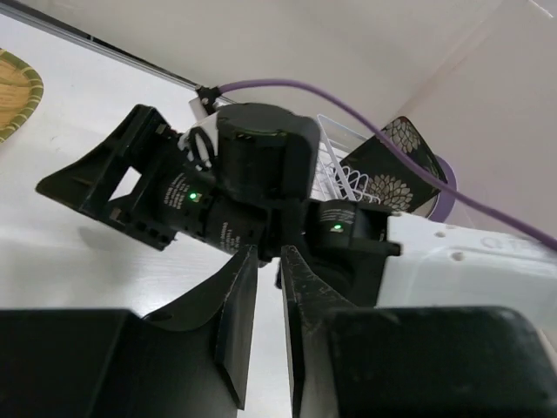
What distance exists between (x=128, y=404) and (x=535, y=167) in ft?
2.83

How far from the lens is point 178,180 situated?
267 mm

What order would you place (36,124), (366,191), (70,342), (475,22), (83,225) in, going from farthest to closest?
(475,22) > (366,191) > (36,124) > (83,225) > (70,342)

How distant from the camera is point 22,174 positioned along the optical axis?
35.3 centimetres

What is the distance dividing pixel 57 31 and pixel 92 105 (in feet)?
0.49

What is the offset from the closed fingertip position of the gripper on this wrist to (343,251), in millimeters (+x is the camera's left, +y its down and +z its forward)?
(-46, 8, 71)

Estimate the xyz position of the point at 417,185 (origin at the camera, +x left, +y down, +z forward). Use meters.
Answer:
(-0.250, -0.051, 0.621)

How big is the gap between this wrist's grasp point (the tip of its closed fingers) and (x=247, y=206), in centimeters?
10.1

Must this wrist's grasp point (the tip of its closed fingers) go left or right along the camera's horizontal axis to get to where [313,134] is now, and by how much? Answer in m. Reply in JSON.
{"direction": "right", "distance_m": 0.026}

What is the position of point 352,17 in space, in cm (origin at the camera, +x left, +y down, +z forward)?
(-14.2, -38.6, 66.6)

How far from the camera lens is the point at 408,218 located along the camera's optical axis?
24.7 centimetres

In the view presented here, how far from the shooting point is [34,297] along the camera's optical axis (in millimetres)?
298

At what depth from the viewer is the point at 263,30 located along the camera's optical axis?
632 millimetres

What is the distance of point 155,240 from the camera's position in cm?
29.6

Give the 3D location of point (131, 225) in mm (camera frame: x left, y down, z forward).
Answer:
(116, 9, 265)

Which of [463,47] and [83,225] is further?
[463,47]

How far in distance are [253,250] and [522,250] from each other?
0.603 ft

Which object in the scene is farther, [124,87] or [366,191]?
[366,191]

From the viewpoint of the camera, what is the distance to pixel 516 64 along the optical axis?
2.404 ft

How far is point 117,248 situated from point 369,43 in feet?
2.14

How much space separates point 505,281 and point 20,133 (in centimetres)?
48.1

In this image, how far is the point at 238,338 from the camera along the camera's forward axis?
0.10 metres

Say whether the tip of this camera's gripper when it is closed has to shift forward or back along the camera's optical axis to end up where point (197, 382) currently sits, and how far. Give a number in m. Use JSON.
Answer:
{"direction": "back", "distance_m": 0.091}

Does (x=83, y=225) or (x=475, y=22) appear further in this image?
(x=475, y=22)

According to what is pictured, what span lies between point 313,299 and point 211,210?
18.0cm

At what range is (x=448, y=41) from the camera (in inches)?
31.04

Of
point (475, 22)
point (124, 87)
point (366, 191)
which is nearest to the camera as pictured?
point (124, 87)
